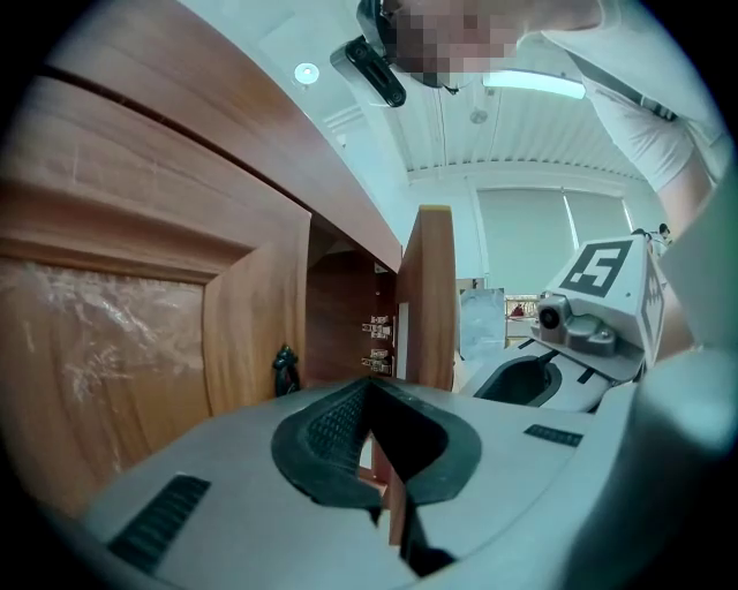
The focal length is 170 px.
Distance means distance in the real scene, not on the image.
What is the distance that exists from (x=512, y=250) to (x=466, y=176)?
5.035 ft

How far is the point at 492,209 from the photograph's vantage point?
2518 mm

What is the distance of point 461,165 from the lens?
2482mm

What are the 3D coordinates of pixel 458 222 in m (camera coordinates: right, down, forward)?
(1.499, -1.173, 2.624)

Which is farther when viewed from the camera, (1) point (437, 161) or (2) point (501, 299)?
(1) point (437, 161)

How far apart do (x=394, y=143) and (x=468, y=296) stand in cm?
232.9

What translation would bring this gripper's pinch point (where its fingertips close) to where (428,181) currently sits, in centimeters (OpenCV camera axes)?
(108.9, -211.2, 269.8)

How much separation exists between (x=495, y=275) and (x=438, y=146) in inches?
90.47

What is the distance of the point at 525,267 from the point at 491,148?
2074 millimetres

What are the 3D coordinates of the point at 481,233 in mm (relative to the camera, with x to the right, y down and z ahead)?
(1843, -975, 2488)

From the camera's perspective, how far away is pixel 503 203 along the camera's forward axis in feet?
8.045

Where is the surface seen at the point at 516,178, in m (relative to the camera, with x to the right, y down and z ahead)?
(2.674, -2.092, 2.256)

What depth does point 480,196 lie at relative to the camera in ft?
8.528

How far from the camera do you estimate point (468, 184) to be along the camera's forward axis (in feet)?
8.416

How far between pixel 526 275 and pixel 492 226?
3.307 feet

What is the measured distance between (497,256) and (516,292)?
66.3cm

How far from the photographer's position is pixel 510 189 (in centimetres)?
239.7

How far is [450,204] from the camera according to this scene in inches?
105.40

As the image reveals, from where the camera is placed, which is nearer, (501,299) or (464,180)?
(501,299)

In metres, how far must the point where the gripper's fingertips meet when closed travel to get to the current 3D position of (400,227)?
3.159

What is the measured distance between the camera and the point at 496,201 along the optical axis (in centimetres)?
249.7

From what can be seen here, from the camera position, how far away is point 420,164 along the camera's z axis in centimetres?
264.7
